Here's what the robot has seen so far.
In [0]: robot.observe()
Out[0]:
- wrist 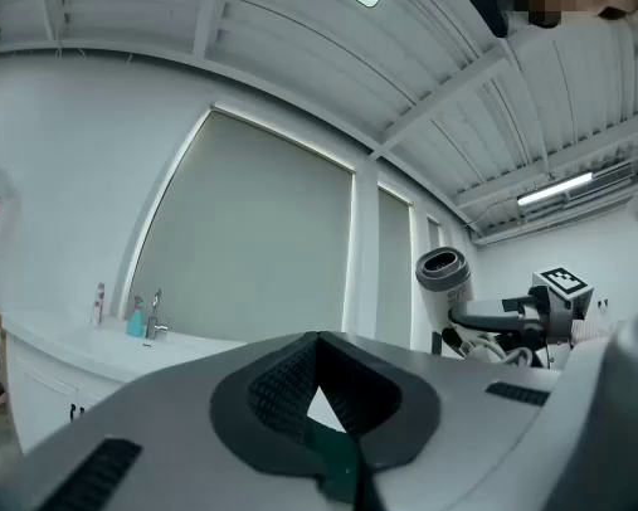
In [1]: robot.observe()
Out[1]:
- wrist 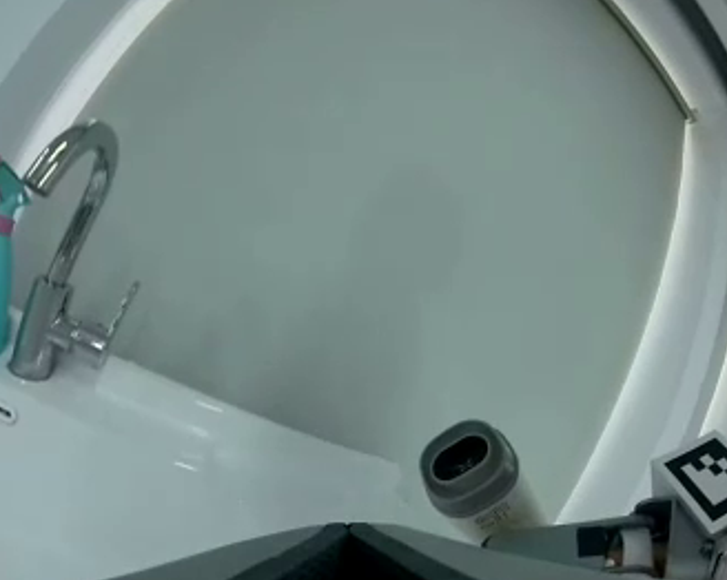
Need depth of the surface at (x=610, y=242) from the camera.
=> 3 feet.
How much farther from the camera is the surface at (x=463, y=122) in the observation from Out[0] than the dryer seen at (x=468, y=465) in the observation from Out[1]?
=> 4 feet.
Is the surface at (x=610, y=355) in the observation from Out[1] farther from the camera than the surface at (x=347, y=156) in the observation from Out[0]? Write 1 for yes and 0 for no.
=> 0
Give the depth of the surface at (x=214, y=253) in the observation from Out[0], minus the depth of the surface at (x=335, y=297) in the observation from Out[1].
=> 2 feet.
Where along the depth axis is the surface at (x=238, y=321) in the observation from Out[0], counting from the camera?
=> 4 feet.
